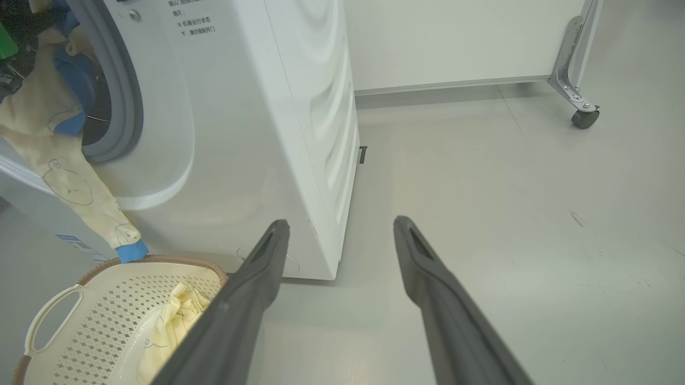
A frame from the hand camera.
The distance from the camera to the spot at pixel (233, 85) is 22.1 cm.
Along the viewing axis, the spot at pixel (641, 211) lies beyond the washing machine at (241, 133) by 24.3 cm.
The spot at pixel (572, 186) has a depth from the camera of 57.2 cm.
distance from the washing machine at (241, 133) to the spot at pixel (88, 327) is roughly 45.2 cm
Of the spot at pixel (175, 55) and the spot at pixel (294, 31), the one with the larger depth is the spot at pixel (294, 31).
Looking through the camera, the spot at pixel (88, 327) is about 41.8 cm away.
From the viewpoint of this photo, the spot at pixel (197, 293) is 45.9 cm away.
